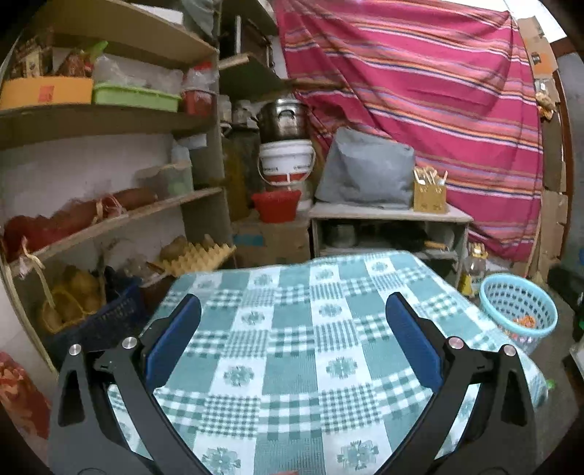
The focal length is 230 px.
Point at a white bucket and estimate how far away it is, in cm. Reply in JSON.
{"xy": [287, 160], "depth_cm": 110.7}
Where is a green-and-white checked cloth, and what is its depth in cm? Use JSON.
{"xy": [292, 373], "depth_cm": 29.7}
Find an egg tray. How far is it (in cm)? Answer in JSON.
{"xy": [197, 259], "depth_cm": 85.3}
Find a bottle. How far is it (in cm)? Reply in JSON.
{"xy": [475, 262], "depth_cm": 98.0}
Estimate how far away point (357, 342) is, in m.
0.345
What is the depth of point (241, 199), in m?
1.132
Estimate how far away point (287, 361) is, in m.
0.321
